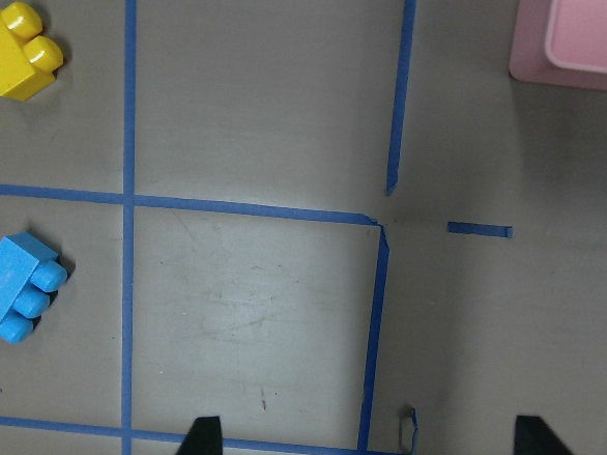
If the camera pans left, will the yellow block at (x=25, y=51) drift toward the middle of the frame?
yes
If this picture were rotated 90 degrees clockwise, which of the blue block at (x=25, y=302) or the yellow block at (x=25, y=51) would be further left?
the blue block
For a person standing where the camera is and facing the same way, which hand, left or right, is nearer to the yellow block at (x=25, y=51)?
left
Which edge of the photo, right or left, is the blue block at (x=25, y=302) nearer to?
left
